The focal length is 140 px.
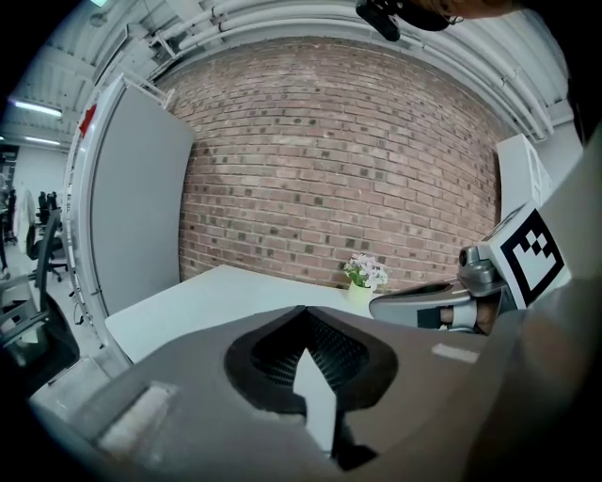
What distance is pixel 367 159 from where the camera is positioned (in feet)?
1.969

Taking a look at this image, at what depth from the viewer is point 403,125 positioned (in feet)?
1.803

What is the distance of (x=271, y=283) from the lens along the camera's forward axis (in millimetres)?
606

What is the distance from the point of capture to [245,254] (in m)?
0.711

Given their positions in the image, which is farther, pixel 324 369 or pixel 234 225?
pixel 234 225

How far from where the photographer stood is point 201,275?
534 mm

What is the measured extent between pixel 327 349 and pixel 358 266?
0.534 meters

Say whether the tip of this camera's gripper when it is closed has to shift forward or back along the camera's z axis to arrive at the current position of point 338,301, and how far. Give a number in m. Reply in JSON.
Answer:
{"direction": "forward", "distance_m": 0.426}

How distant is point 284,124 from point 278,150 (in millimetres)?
152

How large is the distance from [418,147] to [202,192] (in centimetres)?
122.3

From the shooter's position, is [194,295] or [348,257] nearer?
[194,295]

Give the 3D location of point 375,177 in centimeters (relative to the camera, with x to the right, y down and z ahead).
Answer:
(35.0, -29.1, 60.6)

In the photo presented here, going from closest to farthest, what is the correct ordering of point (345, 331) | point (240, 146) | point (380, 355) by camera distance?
1. point (380, 355)
2. point (345, 331)
3. point (240, 146)

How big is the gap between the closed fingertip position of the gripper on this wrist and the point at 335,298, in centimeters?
50.8

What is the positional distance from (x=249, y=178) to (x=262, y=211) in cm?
18.7

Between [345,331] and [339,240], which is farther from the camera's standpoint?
[339,240]

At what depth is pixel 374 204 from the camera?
0.622 m

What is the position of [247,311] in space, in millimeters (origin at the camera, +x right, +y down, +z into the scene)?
(-168, 224, 392)

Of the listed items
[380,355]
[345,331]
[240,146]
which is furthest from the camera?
[240,146]

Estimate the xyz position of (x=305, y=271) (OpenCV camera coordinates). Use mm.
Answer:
(13, 165, 688)

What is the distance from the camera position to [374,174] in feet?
1.985

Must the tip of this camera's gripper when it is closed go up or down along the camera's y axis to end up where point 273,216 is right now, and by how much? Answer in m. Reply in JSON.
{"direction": "up", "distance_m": 0.161}

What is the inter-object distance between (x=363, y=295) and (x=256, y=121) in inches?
39.26

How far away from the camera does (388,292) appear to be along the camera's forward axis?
25.87 inches

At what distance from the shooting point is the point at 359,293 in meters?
0.518

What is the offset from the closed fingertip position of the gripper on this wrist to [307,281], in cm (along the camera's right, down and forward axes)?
(1.4, 16.7, 58.3)

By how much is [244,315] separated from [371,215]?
65.2 centimetres
